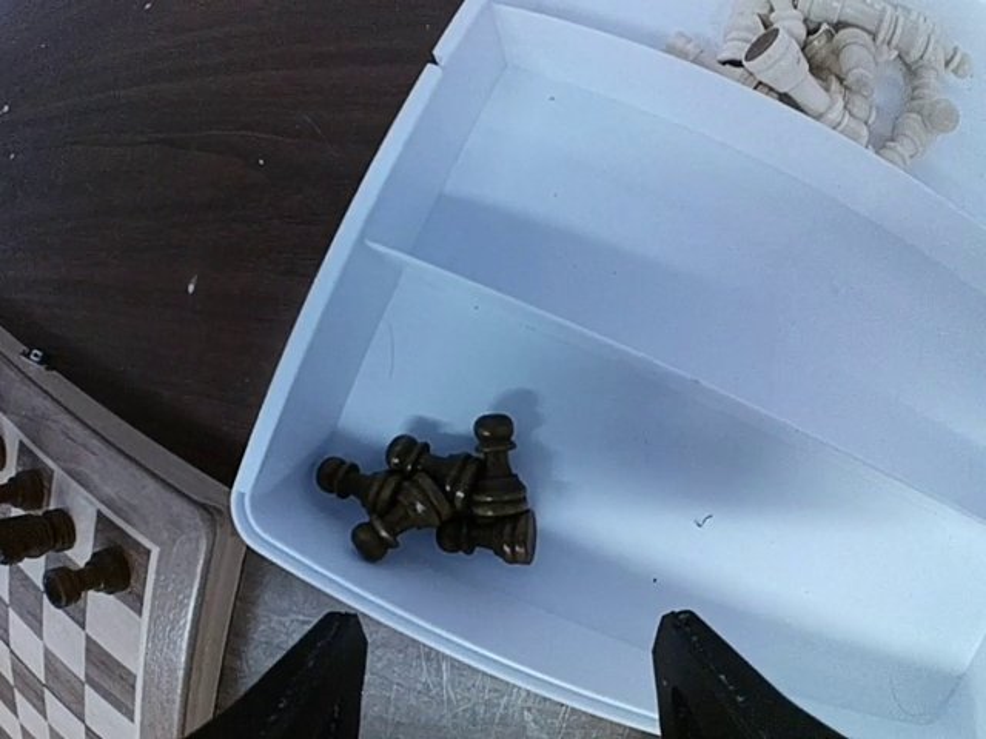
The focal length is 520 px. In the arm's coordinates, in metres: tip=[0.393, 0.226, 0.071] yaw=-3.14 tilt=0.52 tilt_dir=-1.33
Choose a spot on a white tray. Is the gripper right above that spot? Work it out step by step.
White tray: pixel (720, 314)
Going straight down, the gripper lands at: (533, 564)
Gap right in the image ≈ 0.057 m
Gap up in the image ≈ 0.072 m
Image right, in the arm's axes = (cos(yaw), sin(yaw)) = (cos(-3.14), sin(-3.14)) = (-1.000, -0.002)
Image up, in the arm's axes = (-sin(yaw), cos(yaw)) = (0.002, -1.000)
Move = gap right · image right + gap up · image up = 0.057 · (-1.000, -0.002) + 0.072 · (0.002, -1.000) = (-0.057, -0.072) m
Target = tip + move = (0.393, 0.226) + (-0.057, -0.072) = (0.336, 0.154) m
Length of the move = √((-0.057)² + (-0.072)²) = 0.092 m
Lined up (within 0.02 m)? 0.092 ≥ 0.02, so no
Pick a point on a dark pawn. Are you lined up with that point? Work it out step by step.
Dark pawn: pixel (509, 538)
Going straight down, the gripper lands at: (533, 564)
Gap right in the image ≈ -0.005 m
Gap up in the image ≈ 0.011 m
Image right, in the arm's axes = (cos(yaw), sin(yaw)) = (cos(-3.14), sin(-3.14)) = (-1.000, -0.002)
Image up, in the arm's axes = (-sin(yaw), cos(yaw)) = (0.002, -1.000)
Move = gap right · image right + gap up · image up = -0.005 · (-1.000, -0.002) + 0.011 · (0.002, -1.000) = (0.005, -0.011) m
Target = tip + move = (0.393, 0.226) + (0.005, -0.011) = (0.398, 0.215) m
Length of the move = √(0.005² + (-0.011)²) = 0.012 m
Lined up (within 0.02 m)? 0.012 < 0.02, so yes
